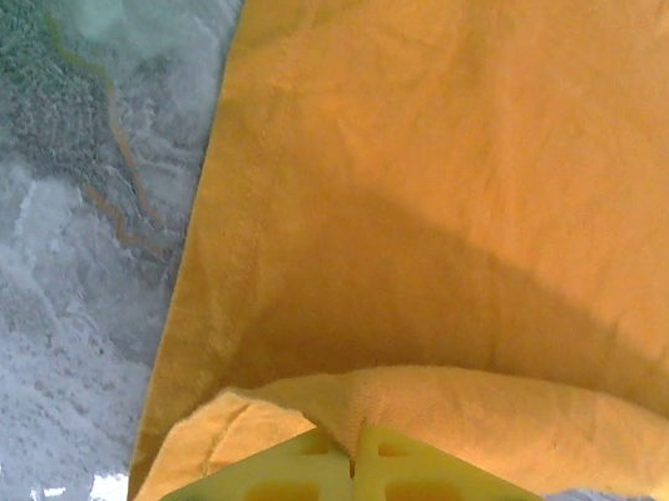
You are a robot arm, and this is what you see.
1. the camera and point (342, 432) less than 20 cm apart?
Yes
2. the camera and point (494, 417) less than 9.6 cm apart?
No
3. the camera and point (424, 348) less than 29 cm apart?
Yes
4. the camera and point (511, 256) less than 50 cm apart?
Yes
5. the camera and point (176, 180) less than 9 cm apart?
No
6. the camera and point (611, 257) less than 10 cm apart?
No
